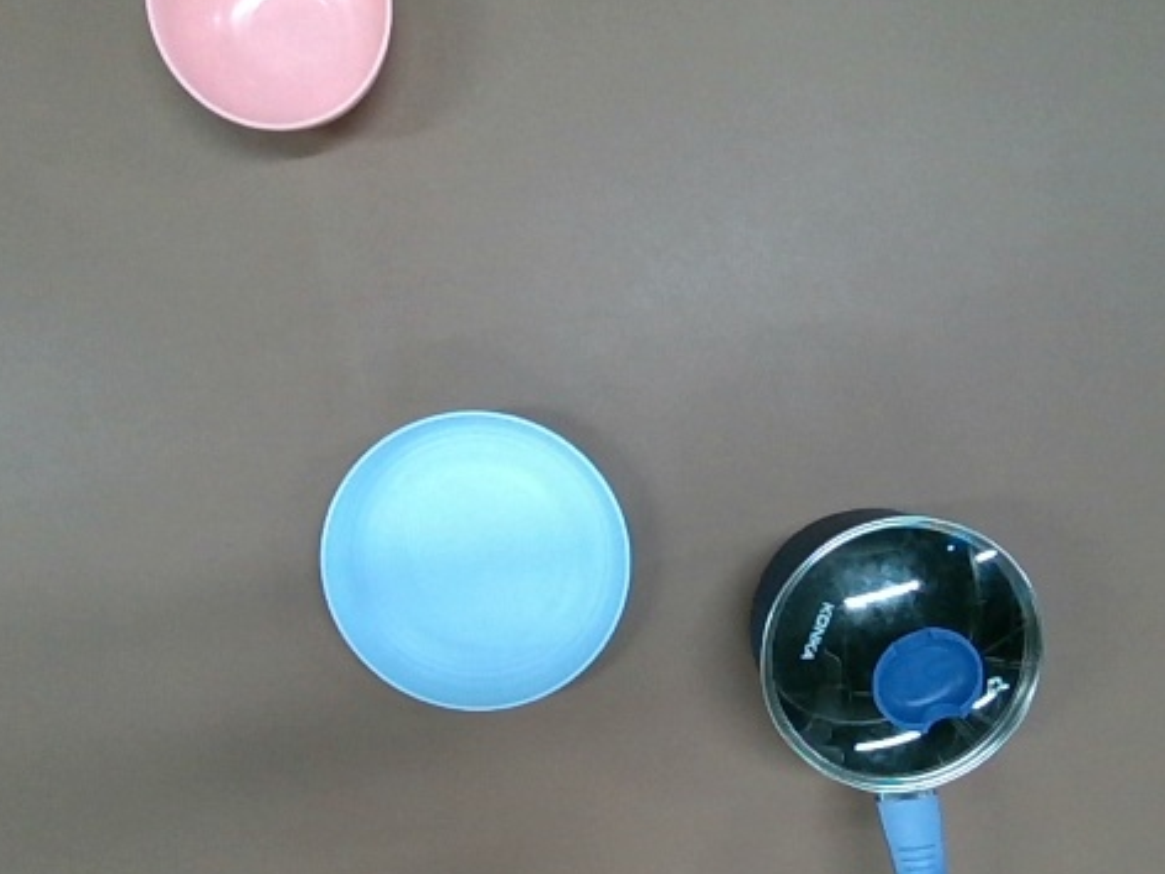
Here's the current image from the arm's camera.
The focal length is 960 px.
The breadth of the pale blue plate @ (x=480, y=561) is about 200 millimeters.
The camera sees the pale blue plate @ (x=480, y=561) at a depth of 640 millimeters.
